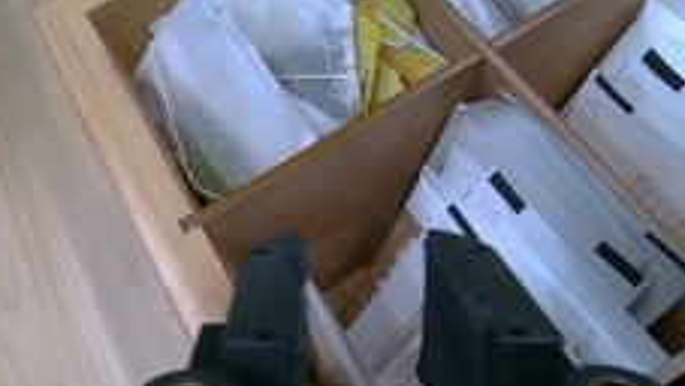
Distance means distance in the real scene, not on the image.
How far is pixel 653,384 located from pixel 384,345? Tell me briefly.
Answer:
0.089 metres
closer to camera: pixel 209,164 or pixel 671,55? Answer in a sentence.
Answer:
The nearer one is pixel 671,55.
Can you tell me whether pixel 384,345 or pixel 653,384 is closer to the camera? Answer in a sentence.
Answer:
Pixel 653,384 is closer.
Along the viewing direction, how far away is pixel 16,357? Tell me briefly.
Answer:
Close to 0.202 metres.
Tell me the distance from the viewpoint to pixel 4,46. Answer in a sentence.
Answer:
It's 0.268 metres away.
